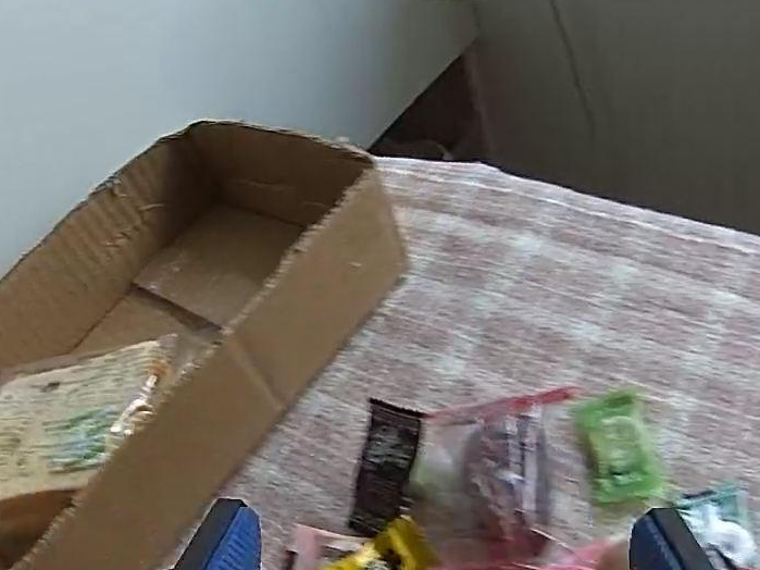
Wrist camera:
Operator: Counting pixel columns from the left edge, does the green packet @ (613, 428) come before the middle column?
A: no B: yes
Robot: A
Operator: Hit the cardboard box @ (251, 242) from its right side, as seen in the image: would it move toward the picture's middle?
A: no B: yes
Robot: A
Operator: Of right or left, which half of the picture lacks the green packet @ (613, 428)?
A: left B: right
Robot: A
